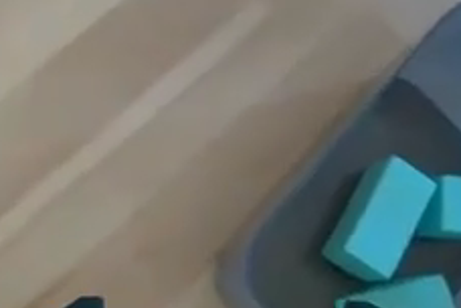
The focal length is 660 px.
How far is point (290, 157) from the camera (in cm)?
38.5
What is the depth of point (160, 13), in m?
0.380
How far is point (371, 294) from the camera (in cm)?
36.2
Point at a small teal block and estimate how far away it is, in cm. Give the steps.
Pixel: (364, 250)
Endpoints: (351, 274), (409, 166)
Apparent size = sqrt((409 - 351)^2 + (274 - 166)^2) = 123 px
True size: about 6.8 cm
Distance from the camera = focal length * true size / apparent size = 660 * 6.8 / 123 = 36.5 cm
